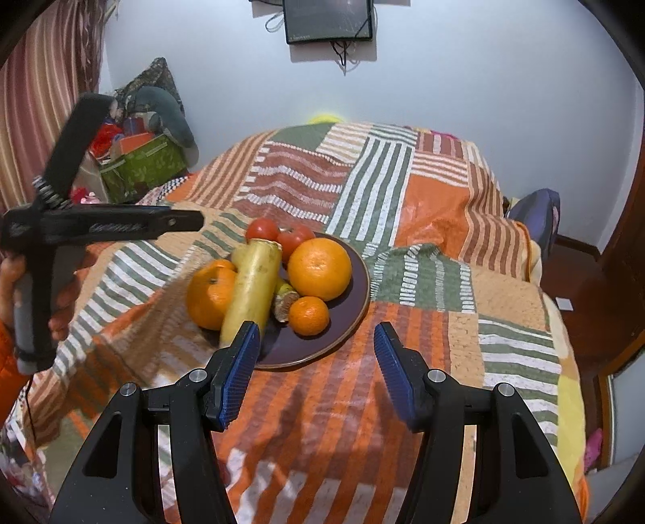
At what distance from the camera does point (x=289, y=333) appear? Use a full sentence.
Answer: Along the camera's viewing axis, point (x=289, y=333) is 236 mm out.
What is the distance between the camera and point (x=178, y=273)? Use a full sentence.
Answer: From the viewpoint of this photo, point (x=178, y=273) is 300 mm away.
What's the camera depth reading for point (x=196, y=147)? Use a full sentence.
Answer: Relative to the camera, point (x=196, y=147) sits at a depth of 1383 mm.
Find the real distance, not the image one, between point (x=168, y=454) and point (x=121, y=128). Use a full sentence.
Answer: A string stretched from point (x=168, y=454) to point (x=121, y=128) would measure 1741 mm.
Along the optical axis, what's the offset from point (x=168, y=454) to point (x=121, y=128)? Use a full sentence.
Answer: Behind point (x=168, y=454), at a greater camera distance, sits point (x=121, y=128), by 883 mm.
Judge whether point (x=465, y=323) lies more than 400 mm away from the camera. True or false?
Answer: false
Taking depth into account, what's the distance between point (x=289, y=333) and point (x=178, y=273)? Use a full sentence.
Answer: The distance from point (x=289, y=333) to point (x=178, y=273) is 180 mm.
